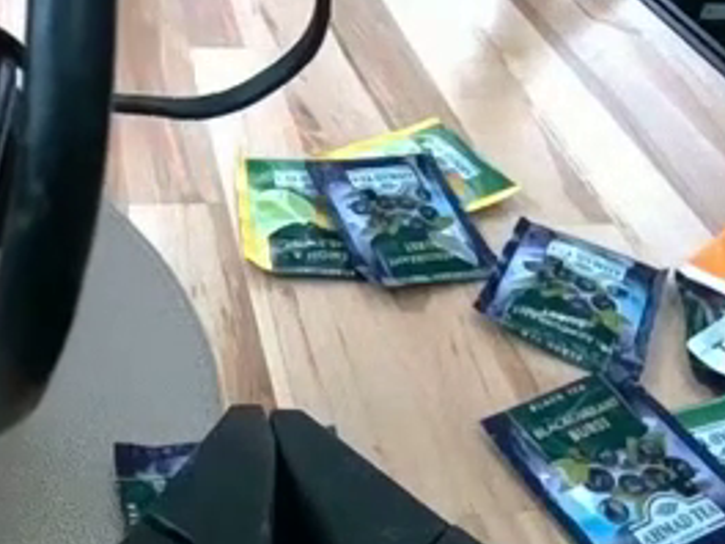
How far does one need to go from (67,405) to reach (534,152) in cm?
27.6

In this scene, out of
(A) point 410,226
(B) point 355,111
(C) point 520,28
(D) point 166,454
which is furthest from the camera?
(C) point 520,28

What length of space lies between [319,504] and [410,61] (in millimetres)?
464

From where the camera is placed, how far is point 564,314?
0.367m

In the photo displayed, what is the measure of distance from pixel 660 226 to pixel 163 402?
251mm

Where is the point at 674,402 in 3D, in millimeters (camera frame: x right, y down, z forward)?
(110, 48, 345)

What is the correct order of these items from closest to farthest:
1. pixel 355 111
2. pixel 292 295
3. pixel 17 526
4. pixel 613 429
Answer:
pixel 17 526 → pixel 613 429 → pixel 292 295 → pixel 355 111

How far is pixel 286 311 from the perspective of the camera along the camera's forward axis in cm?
34.6

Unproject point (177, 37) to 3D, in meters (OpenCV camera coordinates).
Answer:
(-0.106, -0.134, 0.502)

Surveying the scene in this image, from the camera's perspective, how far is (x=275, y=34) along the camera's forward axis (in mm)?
524

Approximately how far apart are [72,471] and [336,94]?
273mm

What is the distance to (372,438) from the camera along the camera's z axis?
0.305 meters

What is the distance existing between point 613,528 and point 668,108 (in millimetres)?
303

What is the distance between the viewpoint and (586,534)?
0.286 metres

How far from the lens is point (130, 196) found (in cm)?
38.3

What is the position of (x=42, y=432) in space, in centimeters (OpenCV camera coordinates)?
(-10.5, 5.3, 27.8)

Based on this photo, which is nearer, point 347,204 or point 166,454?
point 166,454

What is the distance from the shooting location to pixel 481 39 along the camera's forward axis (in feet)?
1.827

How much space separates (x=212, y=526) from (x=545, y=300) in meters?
0.311

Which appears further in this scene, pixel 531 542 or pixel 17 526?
pixel 531 542

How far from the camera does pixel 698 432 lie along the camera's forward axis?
0.327 meters

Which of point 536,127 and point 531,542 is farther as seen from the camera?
point 536,127

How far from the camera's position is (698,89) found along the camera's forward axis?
1.803 ft
